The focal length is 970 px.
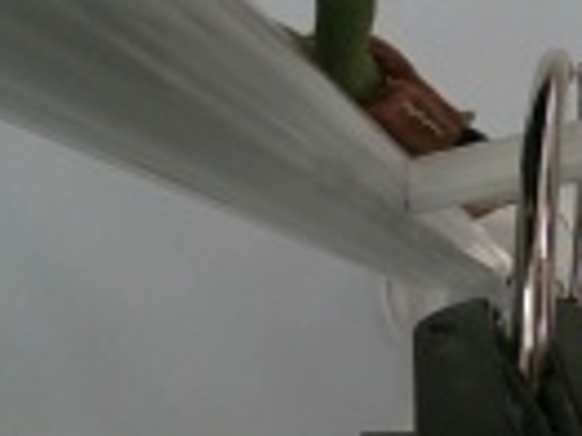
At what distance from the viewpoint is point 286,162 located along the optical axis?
10.4 centimetres

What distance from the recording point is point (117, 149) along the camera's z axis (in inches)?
3.41

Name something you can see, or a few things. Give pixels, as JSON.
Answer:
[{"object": "metal ring", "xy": [553, 171]}]

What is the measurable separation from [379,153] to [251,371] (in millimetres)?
180

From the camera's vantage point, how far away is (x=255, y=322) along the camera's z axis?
0.966 feet

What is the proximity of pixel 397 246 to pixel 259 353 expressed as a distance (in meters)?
0.154

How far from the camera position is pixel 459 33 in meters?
0.284

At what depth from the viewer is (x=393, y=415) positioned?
0.274 m

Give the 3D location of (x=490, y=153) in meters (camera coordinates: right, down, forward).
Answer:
(0.022, -0.007, 0.106)

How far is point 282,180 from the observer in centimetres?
10.6

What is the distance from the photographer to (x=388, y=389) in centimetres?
27.6

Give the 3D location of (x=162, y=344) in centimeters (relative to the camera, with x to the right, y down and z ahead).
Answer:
(-3.9, 4.0, 30.4)

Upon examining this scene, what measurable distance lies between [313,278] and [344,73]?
17.4cm

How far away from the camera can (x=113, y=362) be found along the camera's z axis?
0.310 m

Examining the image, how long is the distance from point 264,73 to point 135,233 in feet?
0.741
